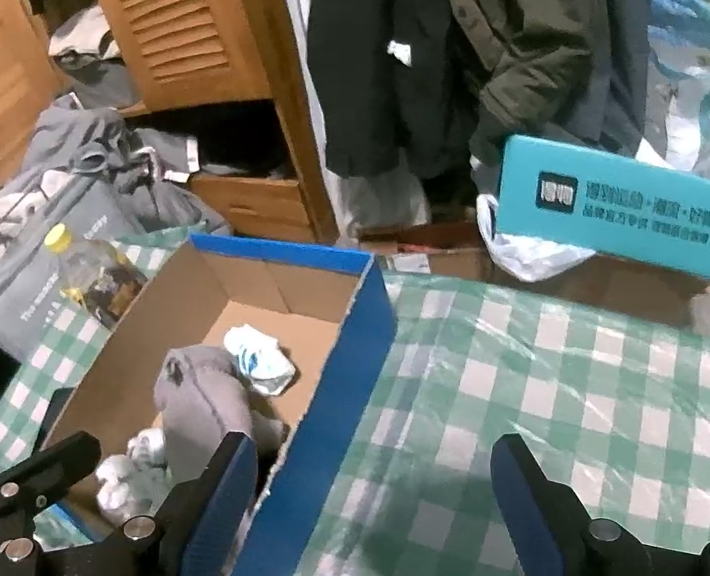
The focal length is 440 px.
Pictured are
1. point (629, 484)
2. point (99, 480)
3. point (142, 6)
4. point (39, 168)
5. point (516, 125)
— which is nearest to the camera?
point (629, 484)

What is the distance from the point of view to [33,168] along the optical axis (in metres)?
0.742

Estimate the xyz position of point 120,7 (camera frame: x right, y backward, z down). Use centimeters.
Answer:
(-49.3, -69.1, -60.1)

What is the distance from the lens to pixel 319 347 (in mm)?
446

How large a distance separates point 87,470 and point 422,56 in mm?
596

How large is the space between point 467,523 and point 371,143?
20.59 inches

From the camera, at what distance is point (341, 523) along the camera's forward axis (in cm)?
31.4

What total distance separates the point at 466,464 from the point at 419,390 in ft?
0.252

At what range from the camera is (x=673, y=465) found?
0.292 meters

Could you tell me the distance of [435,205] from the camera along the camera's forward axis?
94.3 cm

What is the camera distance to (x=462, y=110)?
0.608 metres

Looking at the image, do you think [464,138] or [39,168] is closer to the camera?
[464,138]

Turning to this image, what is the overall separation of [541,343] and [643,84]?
1.099ft

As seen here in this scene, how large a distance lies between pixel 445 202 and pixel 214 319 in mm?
612

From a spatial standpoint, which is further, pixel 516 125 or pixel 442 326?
pixel 516 125

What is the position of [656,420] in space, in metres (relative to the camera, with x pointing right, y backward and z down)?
(0.276, -0.321, 0.116)

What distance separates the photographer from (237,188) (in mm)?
1011

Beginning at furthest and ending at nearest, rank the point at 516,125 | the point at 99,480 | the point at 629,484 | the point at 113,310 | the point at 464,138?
the point at 464,138, the point at 516,125, the point at 113,310, the point at 99,480, the point at 629,484

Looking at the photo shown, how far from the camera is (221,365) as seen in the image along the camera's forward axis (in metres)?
0.379

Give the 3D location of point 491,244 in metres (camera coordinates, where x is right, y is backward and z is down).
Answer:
(0.183, -0.577, -0.061)

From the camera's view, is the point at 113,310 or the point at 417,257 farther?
the point at 417,257

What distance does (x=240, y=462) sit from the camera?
0.332 ft

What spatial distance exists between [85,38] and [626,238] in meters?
1.227
